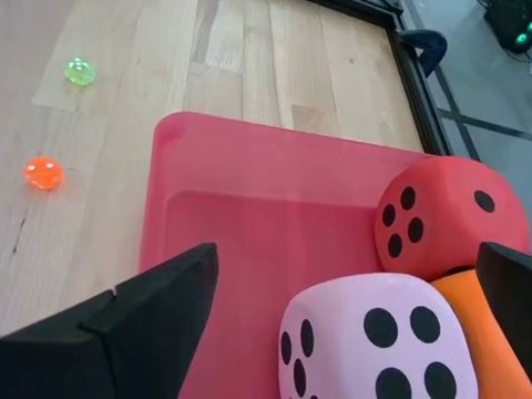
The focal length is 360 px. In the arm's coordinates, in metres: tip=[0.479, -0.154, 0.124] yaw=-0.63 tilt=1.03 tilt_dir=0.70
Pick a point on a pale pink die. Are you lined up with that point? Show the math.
Pale pink die: pixel (376, 339)
Going straight down, the gripper lands at: (247, 354)
Offset right in the picture: about 0.041 m
Offset up in the picture: about -0.006 m (as if seen from straight overhead; perspective puts the point's pixel above the landing spot)
Picture right, in the arm's axes = (cos(yaw), sin(yaw)) = (cos(-0.63), sin(-0.63)) = (0.808, -0.589)
Picture up, in the arm's axes = (-sin(yaw), cos(yaw)) = (0.589, 0.808)
Move = offset right * picture right + offset up * picture up = 0.041 * (0.808, -0.589) + (-0.006) * (0.589, 0.808) = (0.030, -0.029) m
New position = tip + move = (0.479, -0.154) + (0.030, -0.029) = (0.509, -0.183) m
Distance to move = sqrt(0.030^2 + (-0.029)^2) = 0.042 m
Lined up (within 0.02 m)? 0.042 >= 0.02, so no
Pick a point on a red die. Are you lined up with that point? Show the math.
Red die: pixel (447, 222)
Going straight down, the gripper lands at: (247, 354)
Offset right in the picture: about 0.102 m
Offset up in the picture: about 0.073 m
Picture right, in the arm's axes = (cos(yaw), sin(yaw)) = (cos(-0.63), sin(-0.63)) = (0.808, -0.589)
Picture up, in the arm's axes = (-sin(yaw), cos(yaw)) = (0.589, 0.808)
Move = offset right * picture right + offset up * picture up = 0.102 * (0.808, -0.589) + 0.073 * (0.589, 0.808) = (0.125, -0.001) m
New position = tip + move = (0.479, -0.154) + (0.125, -0.001) = (0.604, -0.155) m
Distance to move = sqrt(0.125^2 + (-0.001)^2) = 0.125 m
Lined up (within 0.02 m)? 0.125 >= 0.02, so no
